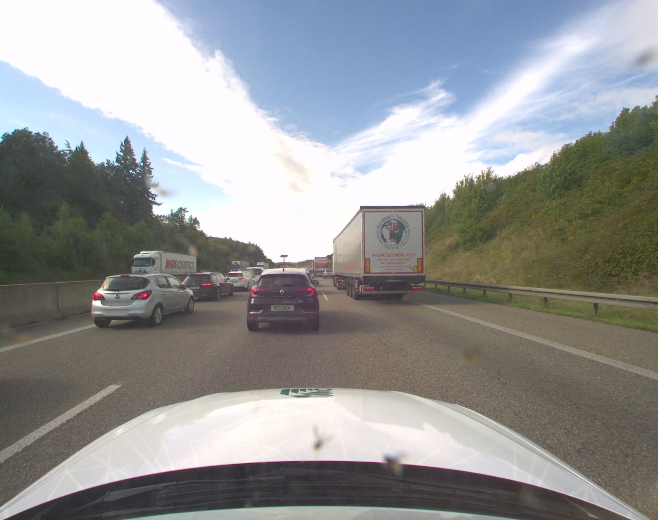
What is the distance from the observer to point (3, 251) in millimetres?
29306

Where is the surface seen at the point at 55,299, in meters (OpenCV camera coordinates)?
(-9.05, 1.28, 9.74)

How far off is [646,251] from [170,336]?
16486 mm

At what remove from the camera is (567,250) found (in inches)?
672

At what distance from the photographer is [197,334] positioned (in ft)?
23.7

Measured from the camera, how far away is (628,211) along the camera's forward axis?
657 inches

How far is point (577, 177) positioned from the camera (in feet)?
86.3

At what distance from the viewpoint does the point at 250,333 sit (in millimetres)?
7358

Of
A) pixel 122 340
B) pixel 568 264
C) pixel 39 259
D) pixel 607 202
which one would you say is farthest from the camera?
pixel 39 259

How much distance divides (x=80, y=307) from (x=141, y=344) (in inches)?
270

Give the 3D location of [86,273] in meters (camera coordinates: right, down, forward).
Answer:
(-32.59, 1.77, 40.03)

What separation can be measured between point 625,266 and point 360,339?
12561 mm

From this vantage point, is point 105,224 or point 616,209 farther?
point 105,224

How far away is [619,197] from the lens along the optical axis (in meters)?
20.3

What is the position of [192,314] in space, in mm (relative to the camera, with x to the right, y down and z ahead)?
(-4718, 1862, 10493)

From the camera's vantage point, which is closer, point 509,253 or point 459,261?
point 509,253

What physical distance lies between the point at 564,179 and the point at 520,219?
4.16 meters

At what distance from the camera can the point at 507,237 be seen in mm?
28526

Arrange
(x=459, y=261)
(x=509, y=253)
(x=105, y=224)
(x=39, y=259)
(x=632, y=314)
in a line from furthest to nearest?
1. (x=105, y=224)
2. (x=39, y=259)
3. (x=459, y=261)
4. (x=509, y=253)
5. (x=632, y=314)

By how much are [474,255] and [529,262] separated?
349 inches

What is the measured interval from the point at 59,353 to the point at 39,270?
38484 millimetres

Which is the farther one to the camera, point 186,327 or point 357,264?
point 357,264

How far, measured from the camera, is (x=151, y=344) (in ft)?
20.4
